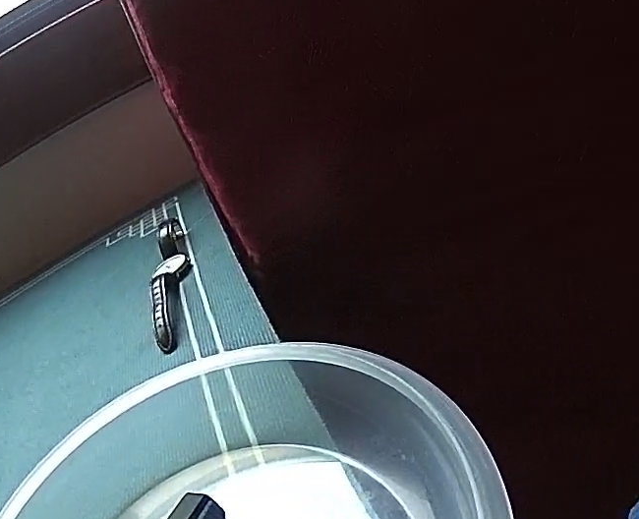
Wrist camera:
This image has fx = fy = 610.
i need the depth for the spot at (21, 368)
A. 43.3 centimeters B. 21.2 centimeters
A
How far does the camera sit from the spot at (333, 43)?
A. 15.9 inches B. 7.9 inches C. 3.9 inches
A
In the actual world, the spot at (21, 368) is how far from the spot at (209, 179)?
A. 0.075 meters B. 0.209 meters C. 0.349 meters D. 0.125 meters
B
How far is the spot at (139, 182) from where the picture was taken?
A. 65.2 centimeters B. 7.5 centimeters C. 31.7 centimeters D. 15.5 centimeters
A
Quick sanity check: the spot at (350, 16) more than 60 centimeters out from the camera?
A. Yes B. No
B
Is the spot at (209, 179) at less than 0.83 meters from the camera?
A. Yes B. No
A
